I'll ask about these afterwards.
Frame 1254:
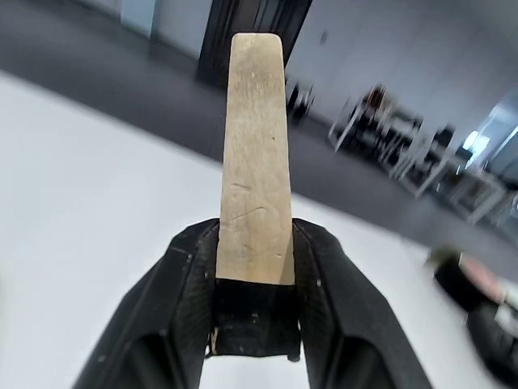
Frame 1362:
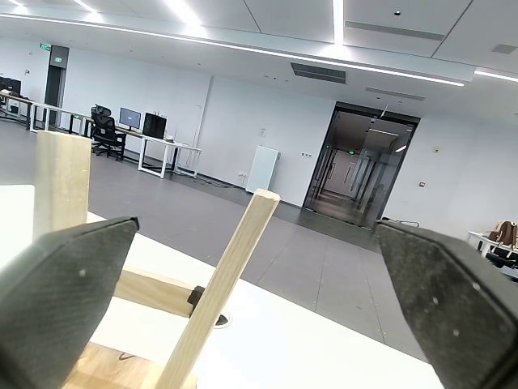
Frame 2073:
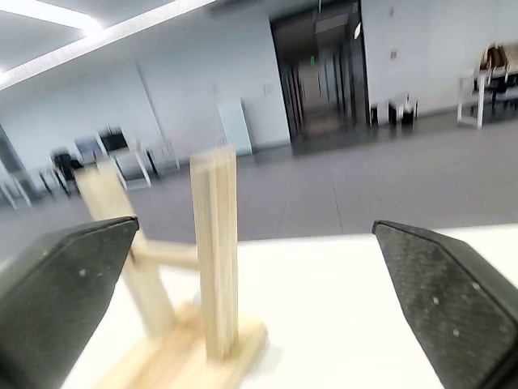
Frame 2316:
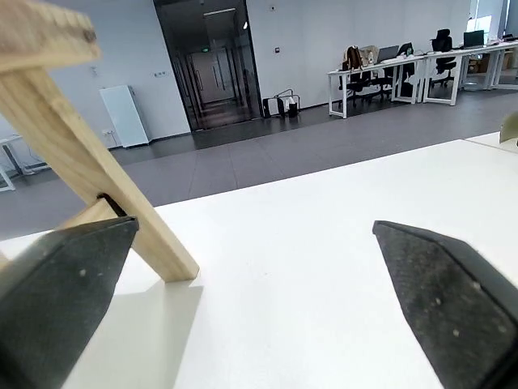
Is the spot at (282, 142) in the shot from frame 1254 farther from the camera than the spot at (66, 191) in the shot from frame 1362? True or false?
false
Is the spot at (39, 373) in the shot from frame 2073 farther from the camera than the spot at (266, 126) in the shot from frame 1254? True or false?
false
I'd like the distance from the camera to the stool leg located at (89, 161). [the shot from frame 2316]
16.4cm
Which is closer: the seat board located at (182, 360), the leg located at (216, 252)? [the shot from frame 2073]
the leg
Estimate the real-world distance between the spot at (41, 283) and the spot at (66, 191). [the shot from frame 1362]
17.5cm
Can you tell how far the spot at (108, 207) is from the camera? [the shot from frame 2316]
17.7cm
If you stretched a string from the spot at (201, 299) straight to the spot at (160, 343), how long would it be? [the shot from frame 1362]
17.3cm
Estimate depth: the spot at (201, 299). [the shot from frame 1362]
18.7cm
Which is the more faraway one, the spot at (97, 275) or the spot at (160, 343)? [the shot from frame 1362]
the spot at (160, 343)
